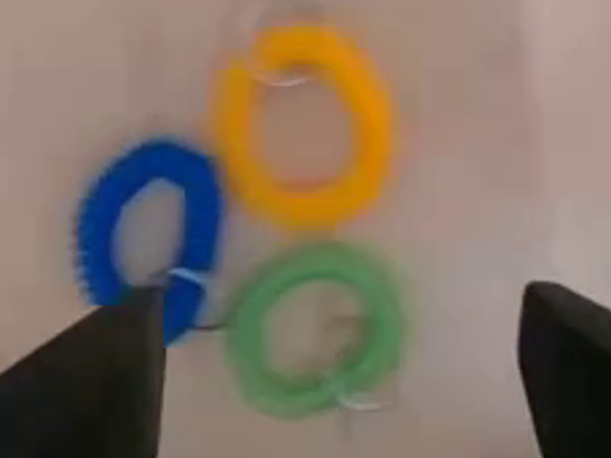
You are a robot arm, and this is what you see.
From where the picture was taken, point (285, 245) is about 24.1 cm away.
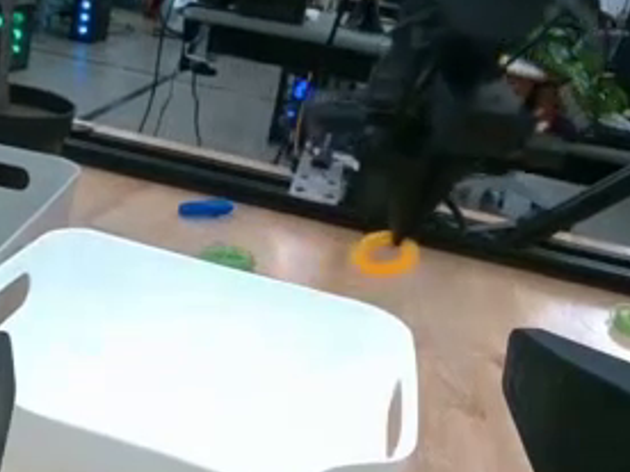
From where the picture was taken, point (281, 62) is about 115.4 cm away.
